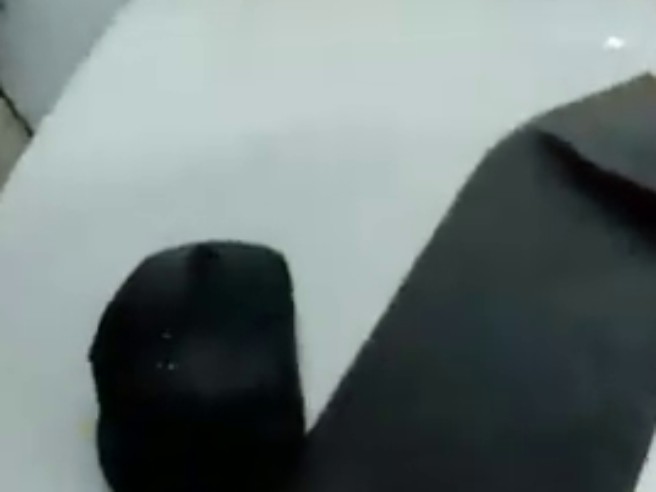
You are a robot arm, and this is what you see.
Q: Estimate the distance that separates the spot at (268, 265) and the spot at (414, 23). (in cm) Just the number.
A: 42.5
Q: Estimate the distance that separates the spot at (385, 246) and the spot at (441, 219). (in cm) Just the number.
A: 3.2
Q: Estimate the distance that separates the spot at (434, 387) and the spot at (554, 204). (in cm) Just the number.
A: 12.4
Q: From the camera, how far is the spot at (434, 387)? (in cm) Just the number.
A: 15.6
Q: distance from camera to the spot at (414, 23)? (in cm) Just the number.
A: 50.4
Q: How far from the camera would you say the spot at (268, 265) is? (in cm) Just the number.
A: 16.9
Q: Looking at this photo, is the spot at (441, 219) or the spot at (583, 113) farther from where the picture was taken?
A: spot at (583, 113)
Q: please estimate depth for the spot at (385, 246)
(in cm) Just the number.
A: 21.3
